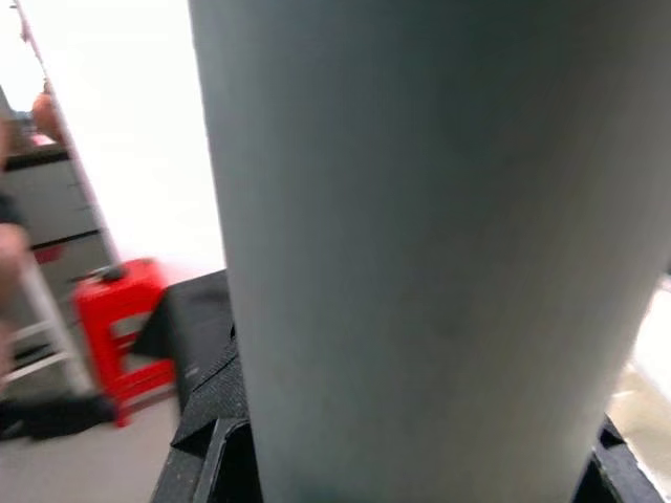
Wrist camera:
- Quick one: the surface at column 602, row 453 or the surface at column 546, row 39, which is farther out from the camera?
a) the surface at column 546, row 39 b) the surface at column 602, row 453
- b
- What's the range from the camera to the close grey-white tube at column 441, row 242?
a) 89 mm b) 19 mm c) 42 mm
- c
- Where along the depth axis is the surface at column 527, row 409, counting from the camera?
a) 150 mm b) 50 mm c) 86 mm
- b
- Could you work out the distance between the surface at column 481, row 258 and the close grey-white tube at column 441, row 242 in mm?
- 4 mm
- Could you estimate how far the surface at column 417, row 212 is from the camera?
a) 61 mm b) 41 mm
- b
